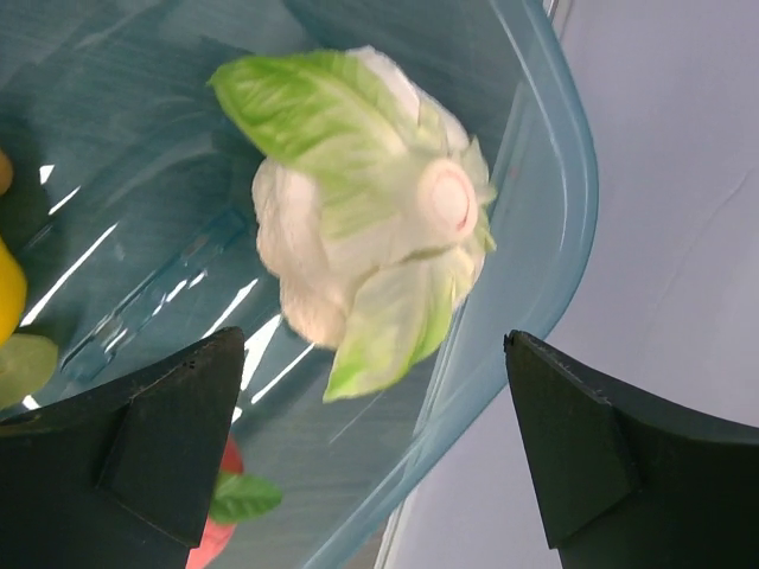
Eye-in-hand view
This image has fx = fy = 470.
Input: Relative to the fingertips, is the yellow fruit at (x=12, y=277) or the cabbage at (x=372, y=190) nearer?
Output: Of the yellow fruit at (x=12, y=277) and the cabbage at (x=372, y=190), the manipulator's fingertips sit nearer to the cabbage.
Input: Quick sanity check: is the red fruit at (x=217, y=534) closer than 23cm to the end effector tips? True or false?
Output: True
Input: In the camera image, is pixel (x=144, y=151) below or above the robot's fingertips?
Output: In the camera image, pixel (x=144, y=151) is above the robot's fingertips.
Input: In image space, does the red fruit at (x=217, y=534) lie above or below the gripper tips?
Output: The red fruit at (x=217, y=534) appears below the gripper tips in the photo.
